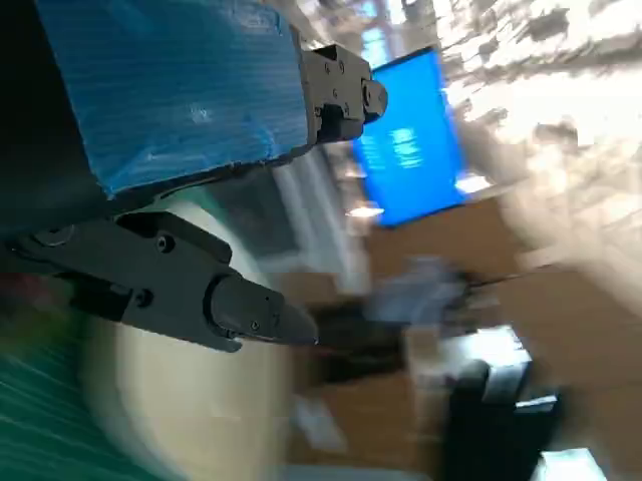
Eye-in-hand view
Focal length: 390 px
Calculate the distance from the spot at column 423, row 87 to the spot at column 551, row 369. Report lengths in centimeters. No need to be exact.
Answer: 199 cm
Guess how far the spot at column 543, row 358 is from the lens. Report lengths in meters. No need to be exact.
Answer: 2.49 m
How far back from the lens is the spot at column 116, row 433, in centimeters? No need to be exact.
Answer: 25 cm
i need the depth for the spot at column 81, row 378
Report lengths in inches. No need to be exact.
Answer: 10 in
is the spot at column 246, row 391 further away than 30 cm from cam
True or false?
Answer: True
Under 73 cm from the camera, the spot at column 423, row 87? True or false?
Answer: False
